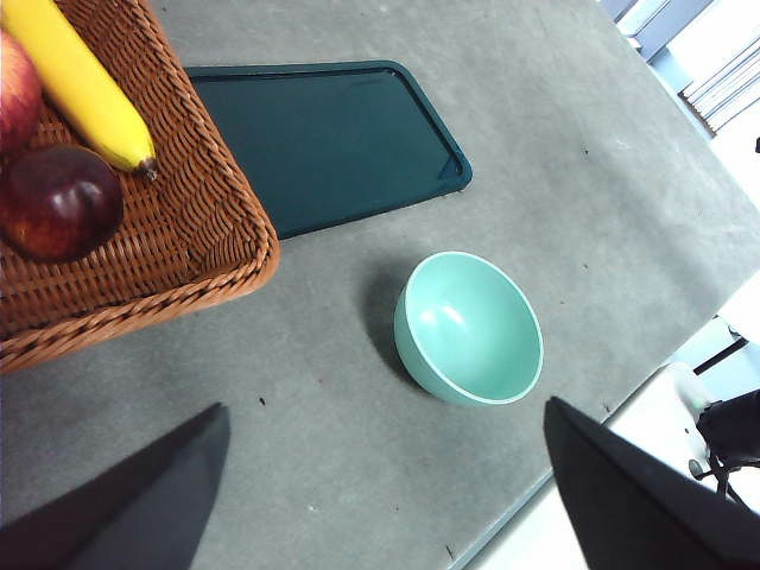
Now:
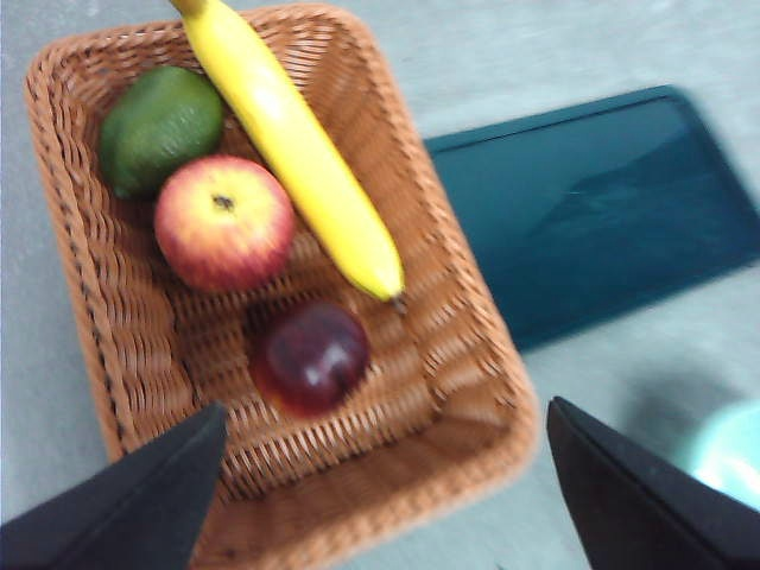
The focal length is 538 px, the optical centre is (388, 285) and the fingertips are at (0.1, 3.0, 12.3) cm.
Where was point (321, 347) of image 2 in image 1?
[68, 173]
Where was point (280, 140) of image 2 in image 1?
[29, 25]
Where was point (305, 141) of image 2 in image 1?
[52, 26]
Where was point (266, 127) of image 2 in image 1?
[13, 11]
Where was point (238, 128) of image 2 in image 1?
out of view
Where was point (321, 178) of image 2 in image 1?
[69, 60]
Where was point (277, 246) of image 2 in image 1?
[19, 93]
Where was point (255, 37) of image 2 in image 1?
out of view
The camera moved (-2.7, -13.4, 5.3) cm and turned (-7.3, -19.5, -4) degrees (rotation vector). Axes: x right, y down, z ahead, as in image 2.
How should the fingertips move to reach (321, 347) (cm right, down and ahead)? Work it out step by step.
In image 1: (68, 173)
Lens distortion: small
Without the rotation = (68, 173) rotated by (7.3, 19.5, 4) degrees = (284, 103)
Disparity in y = 103 − 347 = -244 px
Pixels from centre = 103 − 285 = -182 px
Depth = (focal length × move down − pixels from centre × move ahead) / disparity = (538 × (-13.4) − (-182) × 5.3) / (-244) = (-7209.2 − (-964.6)) / (-244) = -6244.6 / (-244) = 25.6 cm
Right of the camera = (x − centre x) × depth / focal length = (321 − 388) × 25.6 / 538 = -3.2 cm
Down from the camera = (y − centre y) × depth / focal length = (347 − 285) × 25.6 / 538 = 3.0 cm
From the fingertips = (right, down, depth) − fingertips = (-3.2, 3.0, 25.6) − (0.1, 3.0, 12.3) = (-3.3, 0.0, 13.3) cm
Between the fingers? no
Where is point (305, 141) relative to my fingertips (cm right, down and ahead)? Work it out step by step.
In image 1: (52, 26)
Lens distortion: small
Without the rotation = (52, 26) rotated by (7.3, 19.5, 4) degrees = (274, -38)
Disparity in y = -38 − 141 = -179 px
Pixels from centre = -38 − 285 = -323 px
Depth = (focal length × move down − pixels from centre × move ahead) / disparity = (538 × (-13.4) − (-323) × 5.3) / (-179) = (-7209.2 − (-1711.9)) / (-179) = -5497.3 / (-179) = 30.7 cm
Right of the camera = (x − centre x) × depth / focal length = (305 − 388) × 30.7 / 538 = -4.7 cm
Down from the camera = (y − centre y) × depth / focal length = (141 − 285) × 30.7 / 538 = -8.2 cm
From the fingertips = (right, down, depth) − fingertips = (-4.7, -8.2, 30.7) − (0.1, 3.0, 12.3) = (-4.8, -11.2, 18.4) cm
Between the fingers? no
